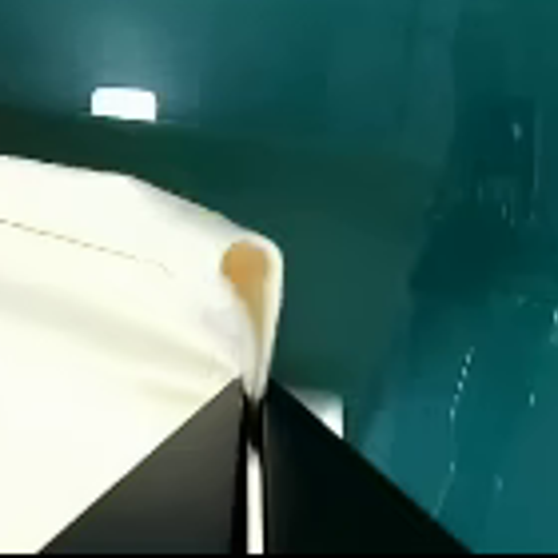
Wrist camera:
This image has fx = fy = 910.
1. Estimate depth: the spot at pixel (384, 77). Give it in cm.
About 27.8 cm
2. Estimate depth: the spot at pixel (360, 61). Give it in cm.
About 27.7 cm
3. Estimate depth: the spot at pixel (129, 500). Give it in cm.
About 11.6 cm
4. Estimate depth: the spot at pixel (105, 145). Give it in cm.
About 28.4 cm
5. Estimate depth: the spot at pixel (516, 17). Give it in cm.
About 27.2 cm
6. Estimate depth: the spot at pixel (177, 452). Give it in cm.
About 13.2 cm
